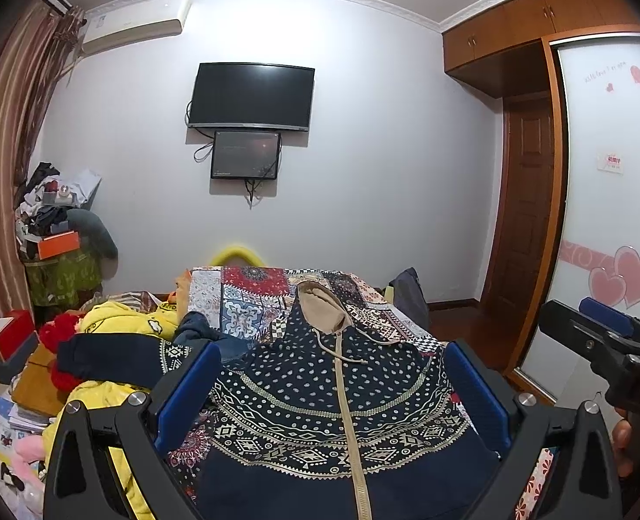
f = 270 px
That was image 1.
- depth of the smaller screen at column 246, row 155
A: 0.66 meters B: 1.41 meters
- B
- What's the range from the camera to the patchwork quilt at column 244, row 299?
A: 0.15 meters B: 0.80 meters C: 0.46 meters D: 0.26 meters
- B
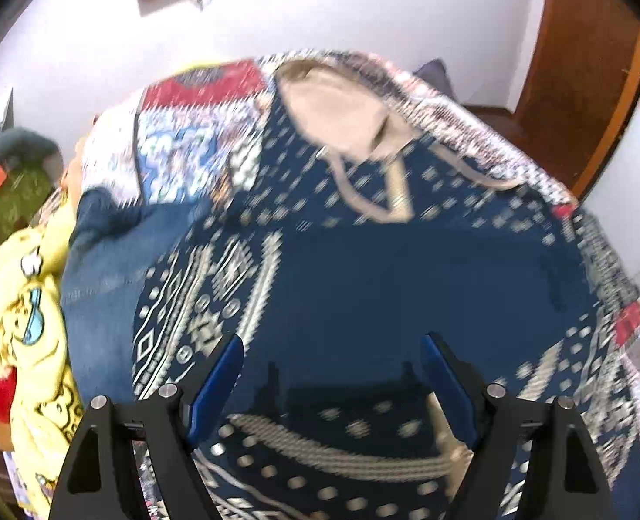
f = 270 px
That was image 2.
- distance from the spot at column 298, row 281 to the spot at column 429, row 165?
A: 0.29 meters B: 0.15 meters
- B
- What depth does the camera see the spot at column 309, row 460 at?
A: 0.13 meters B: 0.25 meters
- A
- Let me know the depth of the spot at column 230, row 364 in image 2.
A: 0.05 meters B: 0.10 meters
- B
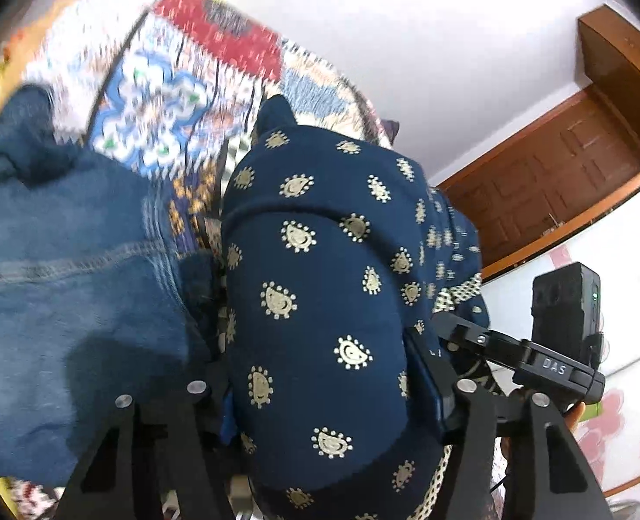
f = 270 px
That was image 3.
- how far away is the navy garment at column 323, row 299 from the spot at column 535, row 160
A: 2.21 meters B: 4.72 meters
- A
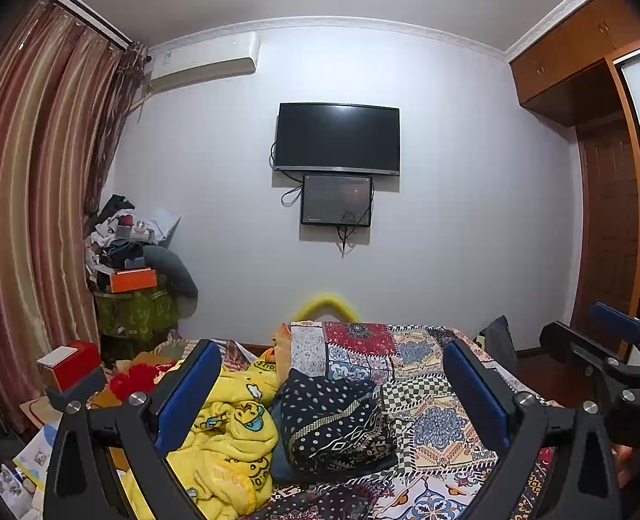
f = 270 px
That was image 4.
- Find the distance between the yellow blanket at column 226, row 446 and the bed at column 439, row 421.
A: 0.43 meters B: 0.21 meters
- A
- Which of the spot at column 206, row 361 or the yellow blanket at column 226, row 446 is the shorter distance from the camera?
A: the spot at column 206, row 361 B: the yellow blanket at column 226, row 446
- A
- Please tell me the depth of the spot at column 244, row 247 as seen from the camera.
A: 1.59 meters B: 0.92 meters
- A
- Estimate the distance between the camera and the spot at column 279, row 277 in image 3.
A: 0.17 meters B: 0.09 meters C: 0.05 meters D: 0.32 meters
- B
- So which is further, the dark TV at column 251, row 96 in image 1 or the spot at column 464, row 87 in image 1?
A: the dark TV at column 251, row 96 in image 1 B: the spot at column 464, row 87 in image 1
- B
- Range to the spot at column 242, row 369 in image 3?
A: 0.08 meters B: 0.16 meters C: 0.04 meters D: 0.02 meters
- A
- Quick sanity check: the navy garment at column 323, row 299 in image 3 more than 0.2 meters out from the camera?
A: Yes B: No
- B
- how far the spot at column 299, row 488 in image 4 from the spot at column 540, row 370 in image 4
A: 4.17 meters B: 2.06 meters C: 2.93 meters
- B
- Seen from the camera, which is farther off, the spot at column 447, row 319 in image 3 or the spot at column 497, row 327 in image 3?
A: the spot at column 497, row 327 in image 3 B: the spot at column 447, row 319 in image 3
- A
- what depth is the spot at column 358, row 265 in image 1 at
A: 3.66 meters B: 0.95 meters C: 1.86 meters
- C
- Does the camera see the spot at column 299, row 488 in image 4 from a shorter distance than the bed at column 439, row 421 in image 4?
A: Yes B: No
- A
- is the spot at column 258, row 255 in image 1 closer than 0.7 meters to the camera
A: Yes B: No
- B
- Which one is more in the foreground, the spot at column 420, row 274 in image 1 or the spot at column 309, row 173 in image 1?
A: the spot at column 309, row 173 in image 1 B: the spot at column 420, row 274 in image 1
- A
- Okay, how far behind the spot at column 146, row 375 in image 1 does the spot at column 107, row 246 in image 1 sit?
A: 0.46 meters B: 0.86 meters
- B
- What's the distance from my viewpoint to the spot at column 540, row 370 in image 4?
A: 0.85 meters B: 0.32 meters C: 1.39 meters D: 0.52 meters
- C
